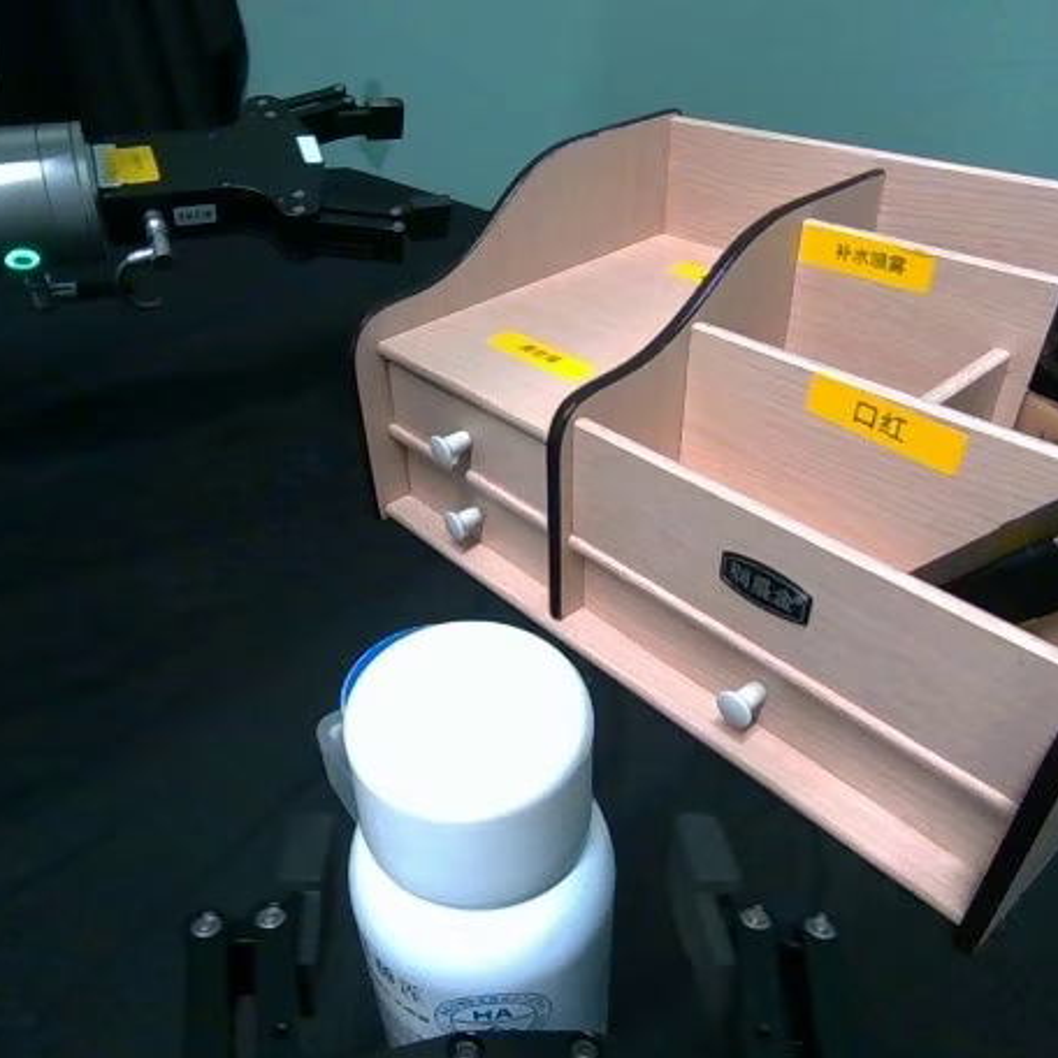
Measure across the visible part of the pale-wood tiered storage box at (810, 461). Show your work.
Actual span ≈ 22.3 cm
Edge pixels: (639, 692), (1022, 176)
Span in the image = √((1022 - 639)² + (692 - 176)²) = 643 px
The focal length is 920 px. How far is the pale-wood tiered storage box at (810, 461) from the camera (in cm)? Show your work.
Depth = focal length × actual span / span in the image = 920 × 22.3 / 643 = 31.9 cm
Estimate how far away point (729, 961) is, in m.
0.134
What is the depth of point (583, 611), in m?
0.345
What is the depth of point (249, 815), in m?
0.293
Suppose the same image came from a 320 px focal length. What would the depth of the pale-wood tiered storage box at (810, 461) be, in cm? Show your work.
Depth = focal length × actual span / span in the image = 320 × 22.3 / 643 = 11.1 cm
